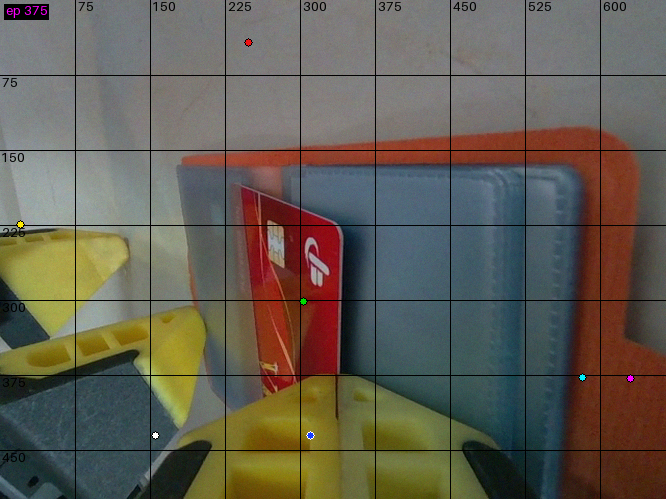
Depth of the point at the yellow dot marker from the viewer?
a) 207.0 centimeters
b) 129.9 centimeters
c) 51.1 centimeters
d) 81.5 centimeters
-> c
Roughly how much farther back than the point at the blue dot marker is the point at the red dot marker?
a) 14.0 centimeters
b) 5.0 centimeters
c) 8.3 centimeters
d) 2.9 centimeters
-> b
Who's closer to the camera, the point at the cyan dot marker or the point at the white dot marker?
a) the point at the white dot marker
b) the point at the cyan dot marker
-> b
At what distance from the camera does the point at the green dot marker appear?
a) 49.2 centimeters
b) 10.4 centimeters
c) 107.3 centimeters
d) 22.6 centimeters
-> b
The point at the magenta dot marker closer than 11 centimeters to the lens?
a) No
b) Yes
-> b
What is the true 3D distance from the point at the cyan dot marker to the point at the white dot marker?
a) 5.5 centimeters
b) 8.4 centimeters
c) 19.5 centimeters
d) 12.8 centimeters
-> d
